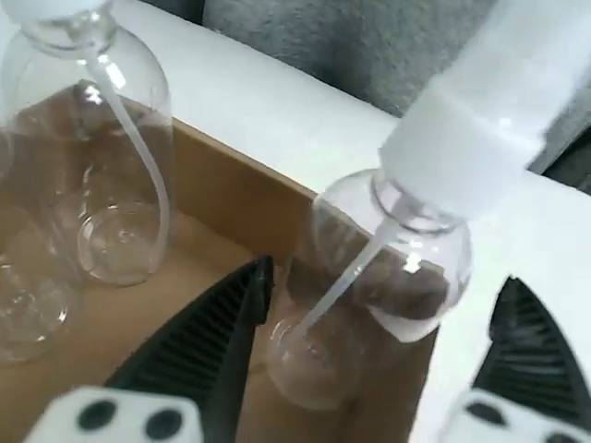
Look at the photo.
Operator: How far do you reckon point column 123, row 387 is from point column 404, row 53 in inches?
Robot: 8.7 inches.
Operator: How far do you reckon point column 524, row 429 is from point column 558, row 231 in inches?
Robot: 8.4 inches.
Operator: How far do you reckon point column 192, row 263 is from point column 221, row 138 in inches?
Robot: 3.3 inches.
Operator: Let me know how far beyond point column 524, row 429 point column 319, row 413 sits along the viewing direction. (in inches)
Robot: 3.6 inches.
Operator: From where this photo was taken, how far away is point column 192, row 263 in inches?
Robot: 7.3 inches.
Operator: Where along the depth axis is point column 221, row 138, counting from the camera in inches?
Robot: 9.3 inches.
